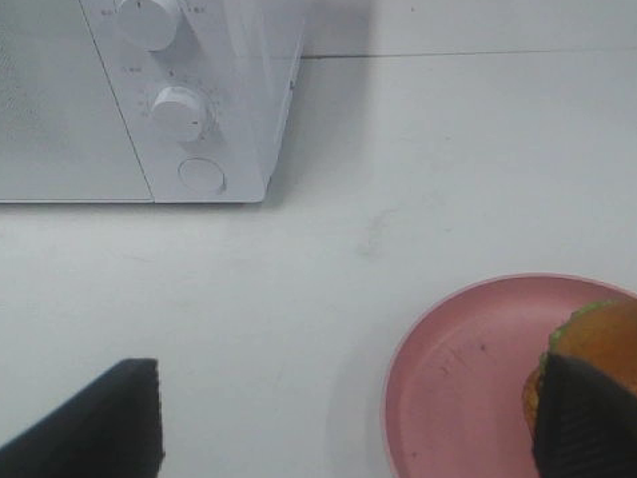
- Which lies at a shorter distance from the camera: the pink plate seen at (461, 406) or the spot at (450, 107)?
- The pink plate seen at (461, 406).
- Which one is more distant from the lens: the spot at (609, 442) or the spot at (6, 140)?
- The spot at (6, 140).
- Which is closer to the camera if you compare the spot at (329, 291) and the spot at (281, 95)?
- The spot at (329, 291).
- Give me the range from the camera to the spot at (512, 192). [millimetres]
- Roughly 546 millimetres.
- How far is the spot at (335, 255) from me, looking through this camera in millimetres?
- Roughly 516 millimetres.
